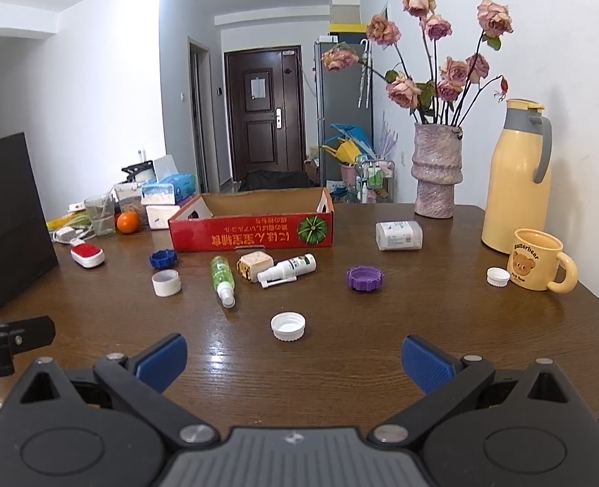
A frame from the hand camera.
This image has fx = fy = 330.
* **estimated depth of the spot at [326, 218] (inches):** 24.5
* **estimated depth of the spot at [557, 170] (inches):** 22.7
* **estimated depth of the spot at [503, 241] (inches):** 22.7
